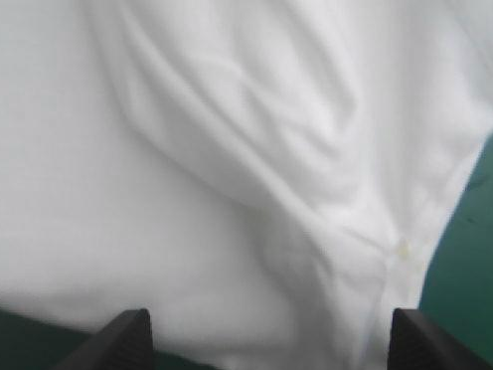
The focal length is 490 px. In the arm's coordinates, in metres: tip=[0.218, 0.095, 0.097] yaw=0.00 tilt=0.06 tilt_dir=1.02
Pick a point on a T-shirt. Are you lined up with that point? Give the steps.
T-shirt: at (242, 169)
Going straight down, the gripper lands at: (266, 322)
Error right in the image ~ -0.006 m
Error up in the image ~ 0.041 m
Image right, in the arm's axes = (cos(yaw), sin(yaw)) = (cos(0.00), sin(0.00)) = (1.000, 0.000)
Image up, in the arm's axes = (-sin(yaw), cos(yaw)) = (0.000, 1.000)
Move = error right * image right + error up * image up = -0.006 * (1.000, 0.000) + 0.041 * (0.000, 1.000) = (-0.006, 0.041) m
Target = tip + move = (0.218, 0.095) + (-0.006, 0.041) = (0.212, 0.136) m
Length of the move = sqrt((-0.006)**2 + 0.041**2) = 0.041 m
Lined up (within 0.02 m)? 0.041 >= 0.02, so no
